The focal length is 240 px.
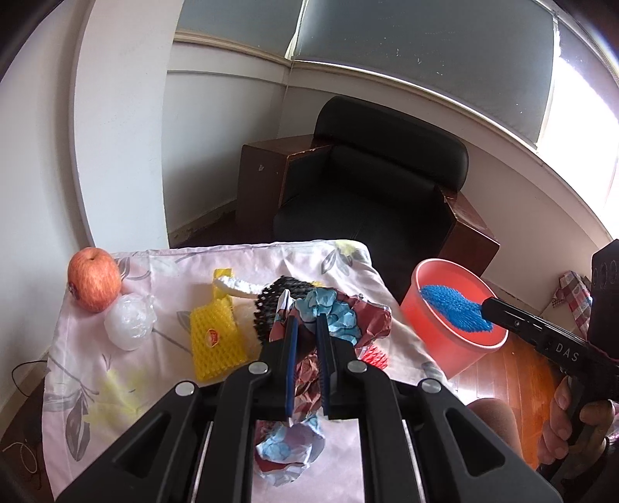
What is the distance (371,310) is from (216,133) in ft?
3.849

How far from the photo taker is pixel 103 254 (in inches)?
8.80

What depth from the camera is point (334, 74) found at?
1.043m

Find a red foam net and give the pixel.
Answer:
[373,354]

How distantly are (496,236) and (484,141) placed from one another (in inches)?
23.12

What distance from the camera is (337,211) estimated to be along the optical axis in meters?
0.890

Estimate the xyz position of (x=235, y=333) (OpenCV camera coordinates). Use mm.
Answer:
(-72, 70, 223)

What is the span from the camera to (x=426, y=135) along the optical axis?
0.938 meters

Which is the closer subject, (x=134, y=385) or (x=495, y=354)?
(x=134, y=385)

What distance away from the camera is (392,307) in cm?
34.6

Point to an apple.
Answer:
[93, 279]

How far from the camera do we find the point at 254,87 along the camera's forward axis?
1.007 m

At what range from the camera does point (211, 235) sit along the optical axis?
1168 mm

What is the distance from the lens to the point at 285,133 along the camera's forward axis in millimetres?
1419

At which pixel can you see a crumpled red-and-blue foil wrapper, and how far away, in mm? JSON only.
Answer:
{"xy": [341, 313], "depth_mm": 145}

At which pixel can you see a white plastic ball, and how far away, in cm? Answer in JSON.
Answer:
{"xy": [130, 321], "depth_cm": 18.9}

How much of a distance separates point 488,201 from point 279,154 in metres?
1.203

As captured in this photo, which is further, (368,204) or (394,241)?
(368,204)

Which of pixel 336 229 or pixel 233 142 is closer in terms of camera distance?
pixel 336 229

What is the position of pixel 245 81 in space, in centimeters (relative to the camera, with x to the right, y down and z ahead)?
(-31.8, -91.8, 92.0)

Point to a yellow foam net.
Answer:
(217,341)

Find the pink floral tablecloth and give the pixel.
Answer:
(77, 372)

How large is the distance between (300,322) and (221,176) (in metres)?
1.265
